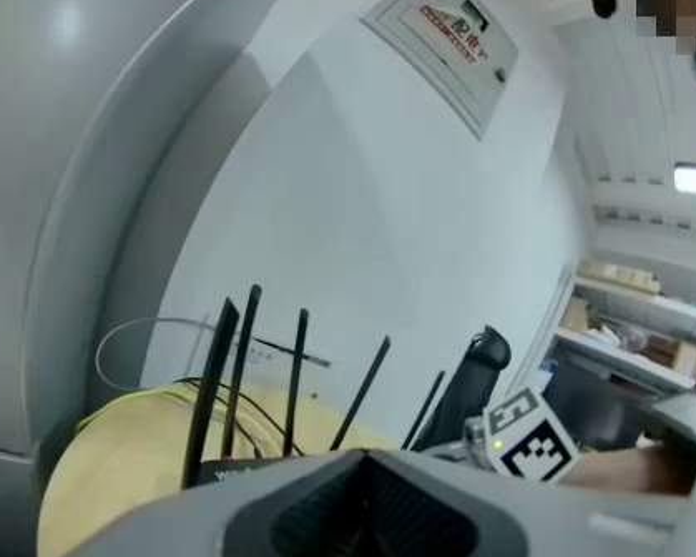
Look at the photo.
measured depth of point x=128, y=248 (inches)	20
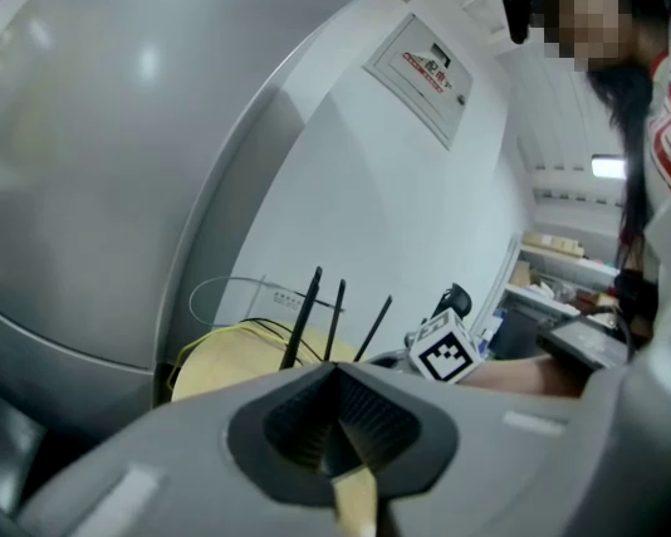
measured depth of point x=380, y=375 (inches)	3
